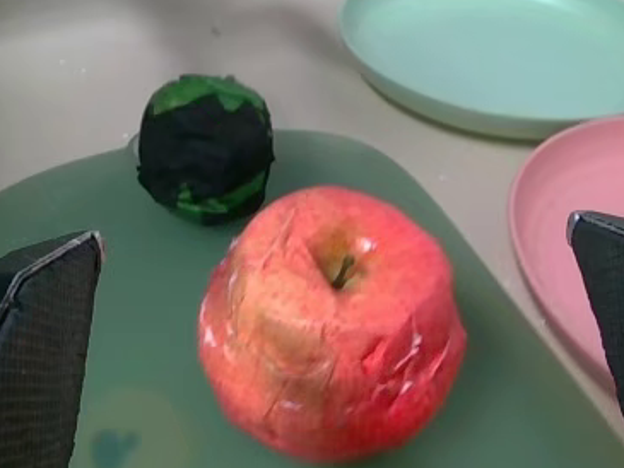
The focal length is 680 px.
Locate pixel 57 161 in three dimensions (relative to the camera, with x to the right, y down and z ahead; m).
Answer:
(-0.127, -0.036, 0.327)

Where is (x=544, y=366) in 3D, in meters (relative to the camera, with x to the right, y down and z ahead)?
(0.083, 0.047, 0.248)

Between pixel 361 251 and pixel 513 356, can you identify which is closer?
pixel 361 251

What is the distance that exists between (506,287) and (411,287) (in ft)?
0.325

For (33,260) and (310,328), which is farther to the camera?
(310,328)

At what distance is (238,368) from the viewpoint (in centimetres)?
18.8

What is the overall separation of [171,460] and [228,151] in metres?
0.116

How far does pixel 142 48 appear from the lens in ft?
1.378

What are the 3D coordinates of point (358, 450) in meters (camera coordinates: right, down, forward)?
(0.013, 0.061, 0.194)

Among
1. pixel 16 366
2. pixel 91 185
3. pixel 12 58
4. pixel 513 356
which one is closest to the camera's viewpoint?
pixel 16 366

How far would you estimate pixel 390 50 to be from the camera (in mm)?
437

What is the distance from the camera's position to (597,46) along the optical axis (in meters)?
0.442

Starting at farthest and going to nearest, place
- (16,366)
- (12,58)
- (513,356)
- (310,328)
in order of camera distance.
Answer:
1. (12,58)
2. (513,356)
3. (310,328)
4. (16,366)

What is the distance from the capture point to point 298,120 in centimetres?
36.8

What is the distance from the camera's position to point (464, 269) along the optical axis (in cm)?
28.2

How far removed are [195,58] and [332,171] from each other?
0.464 ft

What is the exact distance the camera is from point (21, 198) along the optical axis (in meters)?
0.302

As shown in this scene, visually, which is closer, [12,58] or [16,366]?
[16,366]

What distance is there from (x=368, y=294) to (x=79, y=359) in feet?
0.358

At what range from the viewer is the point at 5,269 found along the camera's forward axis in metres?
0.076

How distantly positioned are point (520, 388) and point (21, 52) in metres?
0.349

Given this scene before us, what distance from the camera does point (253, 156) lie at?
0.889ft

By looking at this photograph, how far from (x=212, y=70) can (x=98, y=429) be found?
24.7 cm
